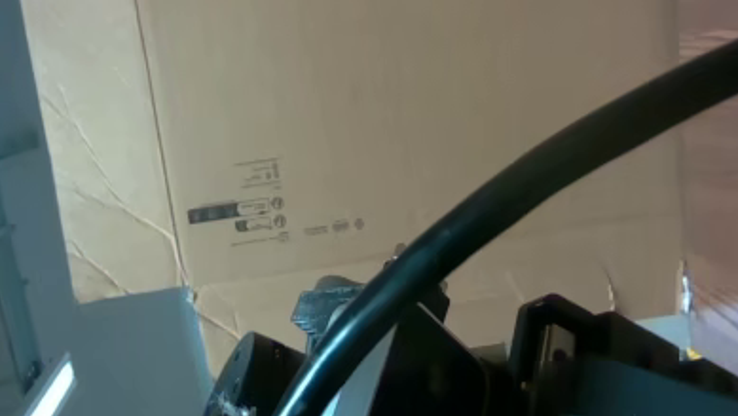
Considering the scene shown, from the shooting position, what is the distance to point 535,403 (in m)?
0.174

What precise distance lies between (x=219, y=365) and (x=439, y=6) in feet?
1.896

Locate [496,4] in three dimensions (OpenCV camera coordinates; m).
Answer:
(0.159, -0.261, 0.823)

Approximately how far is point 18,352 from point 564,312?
419.7cm

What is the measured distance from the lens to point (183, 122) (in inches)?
31.32

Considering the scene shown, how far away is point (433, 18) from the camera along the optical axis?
2.681ft

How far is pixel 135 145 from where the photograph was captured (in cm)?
79.0

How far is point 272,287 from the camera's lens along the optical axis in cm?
86.6

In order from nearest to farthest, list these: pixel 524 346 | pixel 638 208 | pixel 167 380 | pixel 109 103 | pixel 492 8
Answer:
pixel 524 346
pixel 109 103
pixel 492 8
pixel 638 208
pixel 167 380

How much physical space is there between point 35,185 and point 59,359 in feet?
3.715

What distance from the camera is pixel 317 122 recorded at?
825 millimetres

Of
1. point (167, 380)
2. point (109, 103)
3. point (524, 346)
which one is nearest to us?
point (524, 346)

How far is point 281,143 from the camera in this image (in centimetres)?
82.4

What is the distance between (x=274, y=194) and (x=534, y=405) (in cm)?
69.0

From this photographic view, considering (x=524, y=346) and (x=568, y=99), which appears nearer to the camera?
(x=524, y=346)

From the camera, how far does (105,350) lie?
12.277 ft

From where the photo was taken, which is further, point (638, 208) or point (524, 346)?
point (638, 208)

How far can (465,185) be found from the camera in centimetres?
87.1

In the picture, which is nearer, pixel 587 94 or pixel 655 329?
pixel 587 94

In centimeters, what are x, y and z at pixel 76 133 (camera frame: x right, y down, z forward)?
(-38.8, -9.9, 77.2)

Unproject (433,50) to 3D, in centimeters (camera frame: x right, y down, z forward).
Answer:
(8.1, -20.6, 82.6)

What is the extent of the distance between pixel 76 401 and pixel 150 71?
3.704 metres

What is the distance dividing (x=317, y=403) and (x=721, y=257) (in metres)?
0.855
